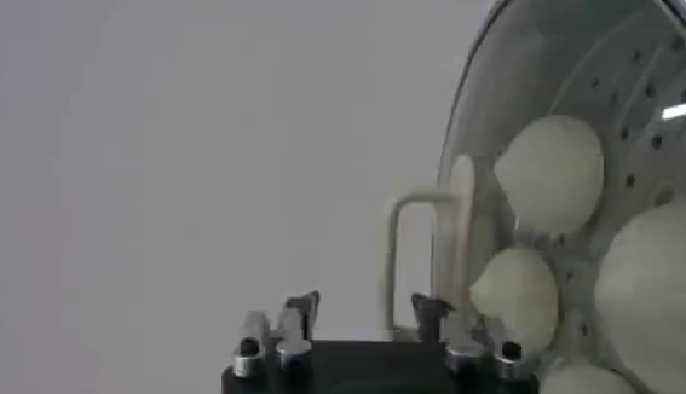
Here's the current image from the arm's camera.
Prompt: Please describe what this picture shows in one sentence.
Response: A black gripper is positioned over a plain pale surface, next to a round, perforated metal container with a cream handle that holds several rounded, cream-white items resembling buns.

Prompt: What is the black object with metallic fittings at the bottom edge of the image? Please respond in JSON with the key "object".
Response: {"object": "robotic gripper"}

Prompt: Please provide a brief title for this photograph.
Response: Gripper Beside a Steamer Basket

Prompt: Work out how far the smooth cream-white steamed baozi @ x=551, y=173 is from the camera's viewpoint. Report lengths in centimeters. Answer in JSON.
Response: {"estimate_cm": 25}

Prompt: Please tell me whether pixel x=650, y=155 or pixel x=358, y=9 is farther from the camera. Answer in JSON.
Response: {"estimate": "pixel x=358, y=9"}

